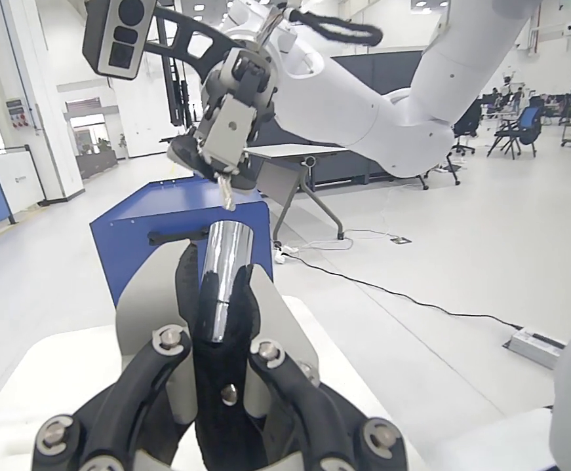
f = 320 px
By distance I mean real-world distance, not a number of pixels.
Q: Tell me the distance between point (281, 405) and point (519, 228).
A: Straight line: 3.338 meters.
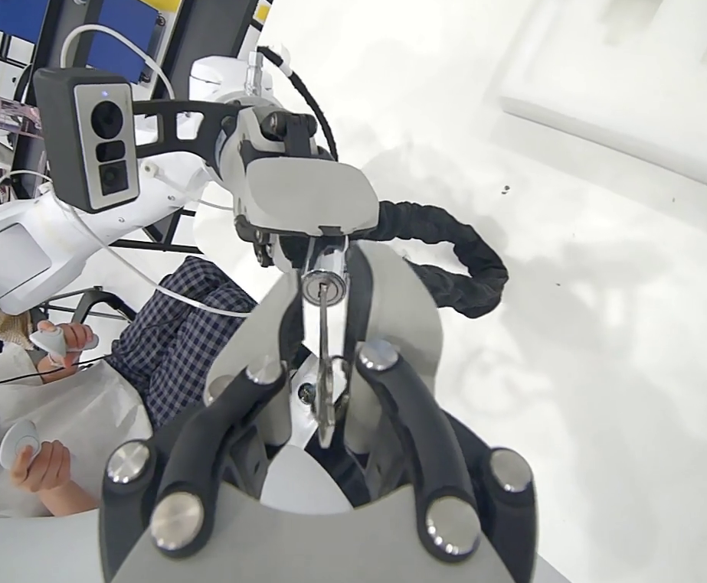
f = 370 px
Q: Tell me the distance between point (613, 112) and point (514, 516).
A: Straight line: 0.349 meters.
